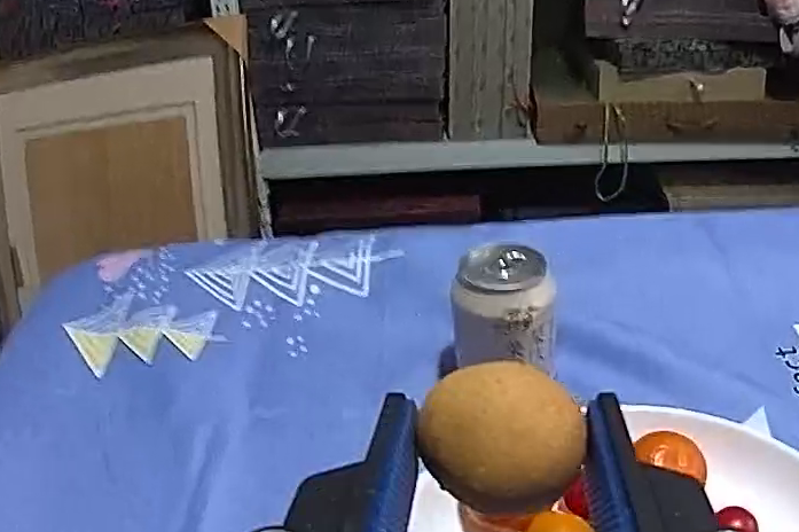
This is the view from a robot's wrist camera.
With the drink can at <503, 305> as the destination, does the round tan fruit at <503, 435> travel closer to the camera or farther from the camera? -> farther
Would the round tan fruit at <503, 435> turn out narrow enough for fingers spreading to 2 inches? -> yes
